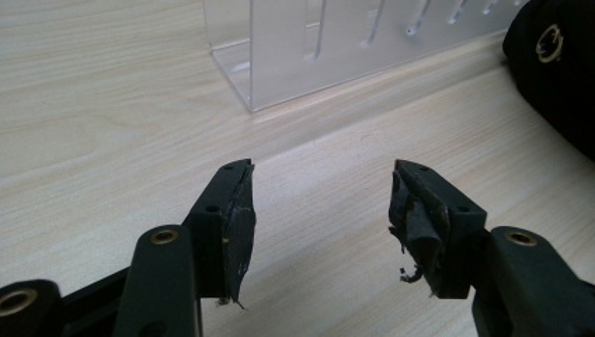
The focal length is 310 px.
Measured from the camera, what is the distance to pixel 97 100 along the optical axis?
0.579 ft

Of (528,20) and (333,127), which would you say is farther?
(528,20)

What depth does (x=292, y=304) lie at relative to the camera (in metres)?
0.129

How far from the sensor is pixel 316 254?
14.2 centimetres

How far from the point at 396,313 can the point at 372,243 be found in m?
0.032

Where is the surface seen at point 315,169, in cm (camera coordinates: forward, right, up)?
(16.8, 0.9, 0.0)

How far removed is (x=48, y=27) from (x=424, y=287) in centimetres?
28.2

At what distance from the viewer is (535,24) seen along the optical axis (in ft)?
0.681

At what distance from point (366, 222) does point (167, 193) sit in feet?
0.329

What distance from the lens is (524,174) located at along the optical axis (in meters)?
0.184

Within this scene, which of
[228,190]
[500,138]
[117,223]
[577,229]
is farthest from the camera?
[500,138]

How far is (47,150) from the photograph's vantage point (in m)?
0.154

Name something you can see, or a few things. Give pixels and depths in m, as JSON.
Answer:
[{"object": "rack", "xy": [337, 48], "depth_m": 0.174}]

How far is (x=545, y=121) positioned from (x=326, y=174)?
17.0cm

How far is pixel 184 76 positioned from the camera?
195 mm

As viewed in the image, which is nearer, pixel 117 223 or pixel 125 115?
pixel 117 223

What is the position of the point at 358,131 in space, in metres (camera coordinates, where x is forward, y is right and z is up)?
(0.187, 0.037, 0.023)

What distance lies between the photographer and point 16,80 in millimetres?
178
